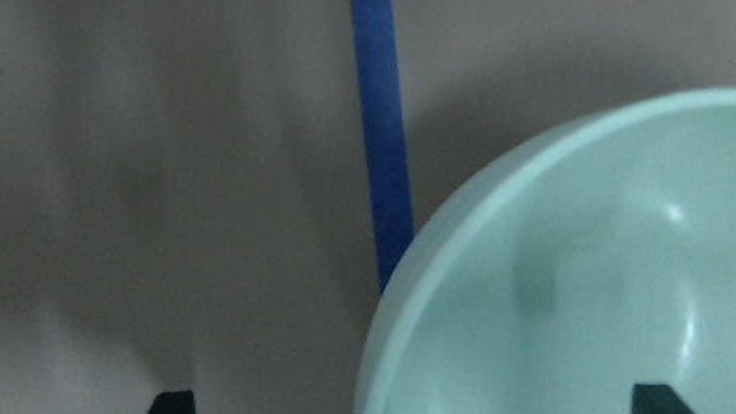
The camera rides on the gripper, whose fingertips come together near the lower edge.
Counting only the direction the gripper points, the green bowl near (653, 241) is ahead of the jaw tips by 0.018 meters.
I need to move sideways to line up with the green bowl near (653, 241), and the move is 0.061 meters right.
